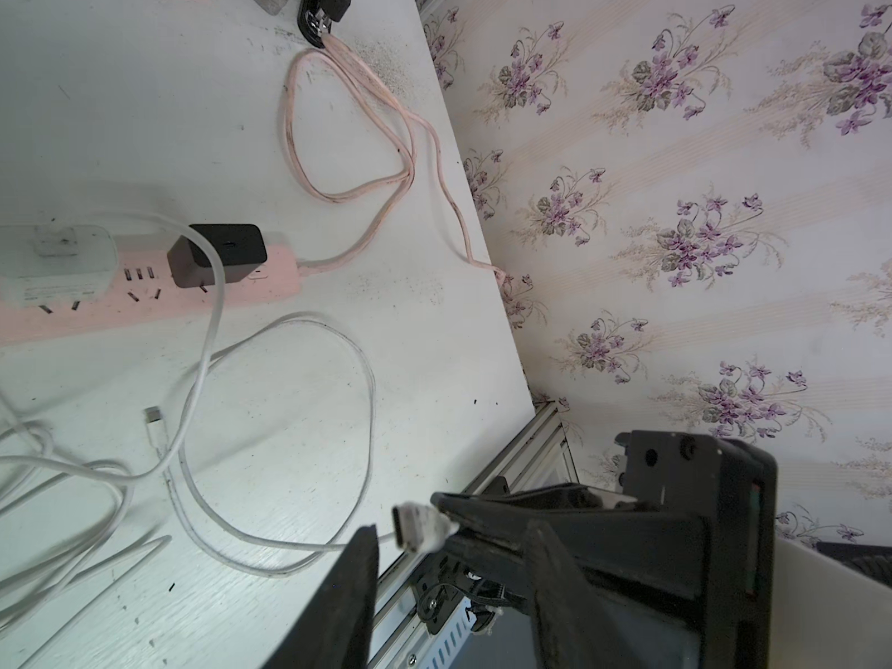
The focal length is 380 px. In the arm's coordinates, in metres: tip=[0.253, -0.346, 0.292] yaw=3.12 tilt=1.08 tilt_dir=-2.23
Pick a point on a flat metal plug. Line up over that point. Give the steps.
Flat metal plug: pixel (409, 526)
Where the gripper would land: (415, 534)
Gap right in the picture ≈ -0.001 m
Gap up in the picture ≈ 0.003 m
Picture right, in the arm's axes = (cos(yaw), sin(yaw)) = (cos(3.12), sin(3.12)) = (-1.000, 0.022)
Picture up, in the arm's axes = (-sin(yaw), cos(yaw)) = (-0.022, -1.000)
Move = gap right × picture right + gap up × picture up = -0.001 × (-1.000, 0.022) + 0.003 × (-0.022, -1.000) = (0.001, -0.003) m
New position = tip + move = (0.253, -0.346) + (0.001, -0.003) = (0.254, -0.349) m
Distance to move = √(0.001² + (-0.003)²) = 0.003 m
Already lined up (within 0.02 m)? 0.003 < 0.02, so yes
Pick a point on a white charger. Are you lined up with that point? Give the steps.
White charger: pixel (52, 265)
Where the gripper would land: (415, 534)
Gap right in the picture ≈ -0.088 m
Gap up in the picture ≈ 0.107 m
Picture right, in the arm's axes = (cos(yaw), sin(yaw)) = (cos(3.12), sin(3.12)) = (-1.000, 0.022)
Picture up, in the arm's axes = (-sin(yaw), cos(yaw)) = (-0.022, -1.000)
Move = gap right × picture right + gap up × picture up = -0.088 × (-1.000, 0.022) + 0.107 × (-0.022, -1.000) = (0.086, -0.109) m
New position = tip + move = (0.253, -0.346) + (0.086, -0.109) = (0.339, -0.455) m
Distance to move = √(0.086² + (-0.109)²) = 0.139 m
Lined up (within 0.02 m)? 0.139 ≥ 0.02, so no
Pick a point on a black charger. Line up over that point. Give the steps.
Black charger: pixel (243, 248)
Where the gripper would land: (415, 534)
Gap right in the picture ≈ -0.004 m
Gap up in the picture ≈ 0.154 m
Picture right, in the arm's axes = (cos(yaw), sin(yaw)) = (cos(3.12), sin(3.12)) = (-1.000, 0.022)
Picture up, in the arm's axes = (-sin(yaw), cos(yaw)) = (-0.022, -1.000)
Move = gap right × picture right + gap up × picture up = -0.004 × (-1.000, 0.022) + 0.154 × (-0.022, -1.000) = (0.001, -0.154) m
New position = tip + move = (0.253, -0.346) + (0.001, -0.154) = (0.254, -0.500) m
Distance to move = √(0.001² + (-0.154)²) = 0.154 m
Already lined up (within 0.02 m)? 0.154 ≥ 0.02, so no
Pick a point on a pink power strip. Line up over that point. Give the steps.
Pink power strip: pixel (117, 301)
Where the gripper would land: (415, 534)
Gap right in the picture ≈ -0.057 m
Gap up in the picture ≈ 0.114 m
Picture right, in the arm's axes = (cos(yaw), sin(yaw)) = (cos(3.12), sin(3.12)) = (-1.000, 0.022)
Picture up, in the arm's axes = (-sin(yaw), cos(yaw)) = (-0.022, -1.000)
Move = gap right × picture right + gap up × picture up = -0.057 × (-1.000, 0.022) + 0.114 × (-0.022, -1.000) = (0.054, -0.115) m
New position = tip + move = (0.253, -0.346) + (0.054, -0.115) = (0.307, -0.461) m
Distance to move = √(0.054² + (-0.115)²) = 0.127 m
Already lined up (within 0.02 m)? 0.127 ≥ 0.02, so no
